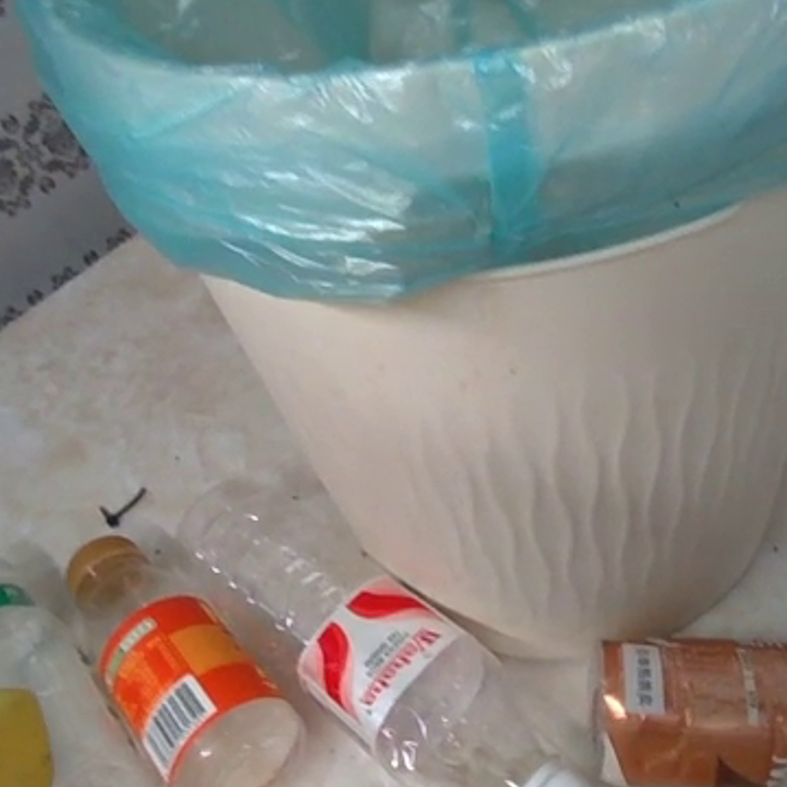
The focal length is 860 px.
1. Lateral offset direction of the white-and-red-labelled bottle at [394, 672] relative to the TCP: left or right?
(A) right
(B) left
B
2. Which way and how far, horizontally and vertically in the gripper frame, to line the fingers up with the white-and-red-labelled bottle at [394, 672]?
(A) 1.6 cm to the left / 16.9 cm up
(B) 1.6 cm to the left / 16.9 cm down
B
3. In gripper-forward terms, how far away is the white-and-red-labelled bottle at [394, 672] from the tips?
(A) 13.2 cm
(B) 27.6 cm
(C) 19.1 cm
C
